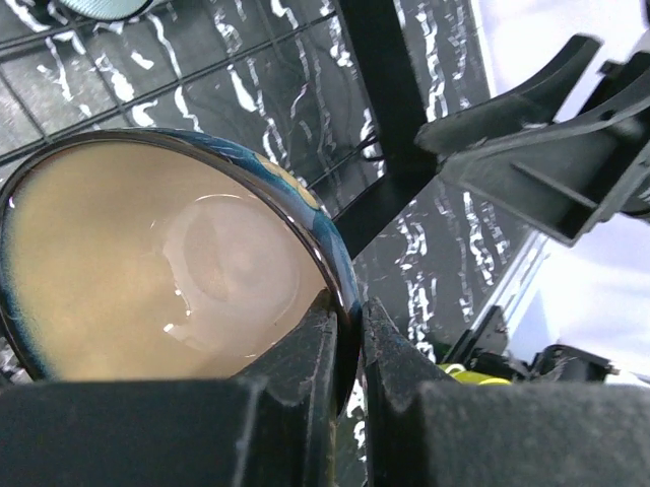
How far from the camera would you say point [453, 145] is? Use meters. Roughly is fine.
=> Looks like 0.27 m.
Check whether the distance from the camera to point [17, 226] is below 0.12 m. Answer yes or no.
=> no
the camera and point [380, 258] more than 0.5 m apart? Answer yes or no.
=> no
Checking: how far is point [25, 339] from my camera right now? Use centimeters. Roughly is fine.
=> Its depth is about 17 cm.
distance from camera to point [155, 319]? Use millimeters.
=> Approximately 183 mm.
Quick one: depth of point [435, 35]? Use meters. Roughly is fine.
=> Close to 0.44 m.
